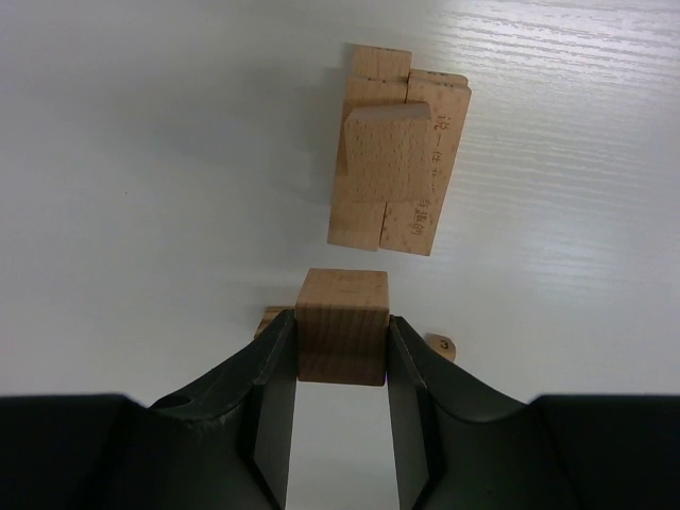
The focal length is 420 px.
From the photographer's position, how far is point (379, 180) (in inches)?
6.00

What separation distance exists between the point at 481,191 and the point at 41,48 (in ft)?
0.734

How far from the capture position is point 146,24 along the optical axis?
0.615ft

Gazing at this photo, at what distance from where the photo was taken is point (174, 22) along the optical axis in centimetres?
18.6

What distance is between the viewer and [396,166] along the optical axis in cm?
14.9

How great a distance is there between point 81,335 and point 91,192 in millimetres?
117

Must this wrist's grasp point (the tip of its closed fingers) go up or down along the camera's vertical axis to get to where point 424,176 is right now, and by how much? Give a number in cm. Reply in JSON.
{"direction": "up", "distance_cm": 5.1}

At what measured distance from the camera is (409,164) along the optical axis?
0.485 ft

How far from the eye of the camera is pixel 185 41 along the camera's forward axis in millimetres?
189

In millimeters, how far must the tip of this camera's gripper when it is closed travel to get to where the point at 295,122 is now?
105

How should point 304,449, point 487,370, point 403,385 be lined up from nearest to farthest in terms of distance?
1. point 403,385
2. point 487,370
3. point 304,449

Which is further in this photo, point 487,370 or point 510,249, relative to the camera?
point 487,370

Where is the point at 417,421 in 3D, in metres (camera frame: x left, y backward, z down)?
(-0.013, -0.080, 0.031)

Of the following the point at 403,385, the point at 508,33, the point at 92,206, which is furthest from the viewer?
the point at 92,206

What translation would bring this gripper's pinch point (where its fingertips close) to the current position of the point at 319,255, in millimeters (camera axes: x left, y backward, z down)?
(13, -88, -24)

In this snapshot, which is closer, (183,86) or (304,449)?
(183,86)

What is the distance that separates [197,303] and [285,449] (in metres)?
0.174

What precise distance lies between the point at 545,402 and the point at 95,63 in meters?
0.239

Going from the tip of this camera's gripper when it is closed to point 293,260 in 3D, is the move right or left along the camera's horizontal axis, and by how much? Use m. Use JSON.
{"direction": "left", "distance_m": 0.028}

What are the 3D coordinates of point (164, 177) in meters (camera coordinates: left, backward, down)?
(0.099, -0.225, -0.044)

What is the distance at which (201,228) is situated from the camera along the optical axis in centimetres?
23.8

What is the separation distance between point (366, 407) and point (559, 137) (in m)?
0.208

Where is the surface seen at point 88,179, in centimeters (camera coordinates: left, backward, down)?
(14.4, -23.0, -4.5)

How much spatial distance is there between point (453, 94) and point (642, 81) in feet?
0.280

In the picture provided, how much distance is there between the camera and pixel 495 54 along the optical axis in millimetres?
177

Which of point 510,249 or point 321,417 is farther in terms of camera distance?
point 321,417

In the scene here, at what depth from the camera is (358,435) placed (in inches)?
12.15
